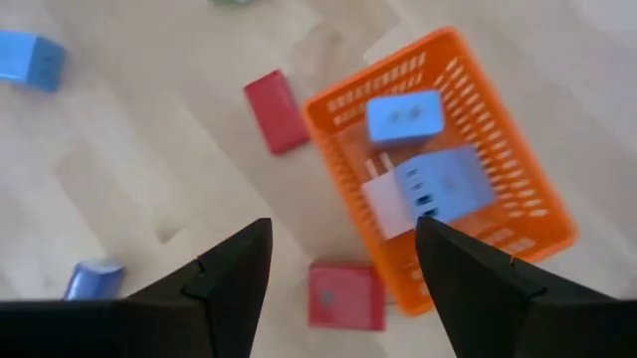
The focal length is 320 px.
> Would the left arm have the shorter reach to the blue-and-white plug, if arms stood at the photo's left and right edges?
No.
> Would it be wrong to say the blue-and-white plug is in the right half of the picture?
No.
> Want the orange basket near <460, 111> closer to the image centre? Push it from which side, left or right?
Right.
